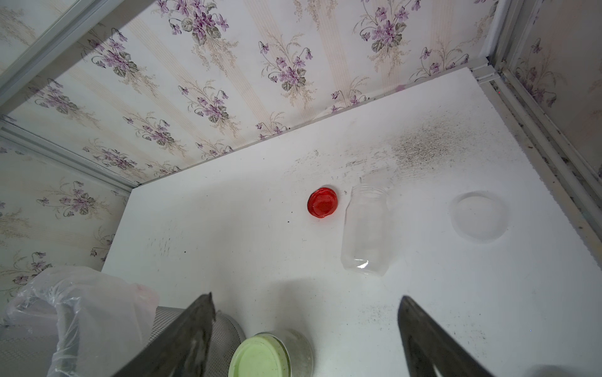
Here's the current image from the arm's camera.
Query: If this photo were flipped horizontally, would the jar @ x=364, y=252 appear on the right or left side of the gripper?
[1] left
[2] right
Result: 1
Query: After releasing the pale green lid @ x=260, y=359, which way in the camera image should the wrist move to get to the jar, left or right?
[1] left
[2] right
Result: 2
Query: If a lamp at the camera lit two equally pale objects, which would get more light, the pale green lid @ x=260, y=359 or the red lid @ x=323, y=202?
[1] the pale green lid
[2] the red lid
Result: 1
